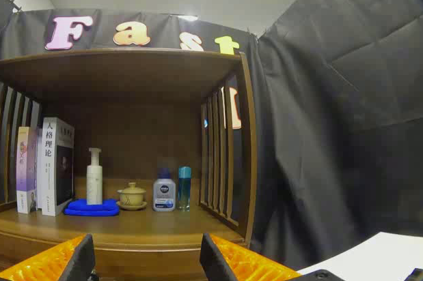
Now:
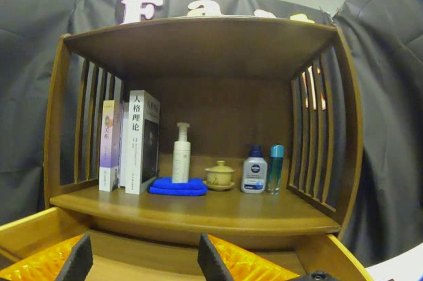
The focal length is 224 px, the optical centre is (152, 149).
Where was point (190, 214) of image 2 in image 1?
[106, 233]
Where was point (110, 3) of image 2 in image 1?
[42, 21]
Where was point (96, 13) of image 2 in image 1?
[27, 31]
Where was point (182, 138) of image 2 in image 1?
[94, 162]
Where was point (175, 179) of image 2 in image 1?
[89, 200]
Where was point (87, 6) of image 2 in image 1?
[20, 22]
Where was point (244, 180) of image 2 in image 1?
[155, 200]
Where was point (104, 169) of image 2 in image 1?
[21, 192]
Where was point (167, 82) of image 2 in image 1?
[82, 107]
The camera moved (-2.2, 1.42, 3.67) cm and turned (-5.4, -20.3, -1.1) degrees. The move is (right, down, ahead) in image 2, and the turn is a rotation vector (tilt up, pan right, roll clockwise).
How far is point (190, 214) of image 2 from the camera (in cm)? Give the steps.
Same point in image 1: (106, 233)
Lens distortion: too large to triangulate
Depth ≈ 37.3 cm
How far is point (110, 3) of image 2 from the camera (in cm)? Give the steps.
Same point in image 1: (42, 21)
Lens distortion: too large to triangulate
Depth ≈ 119.7 cm
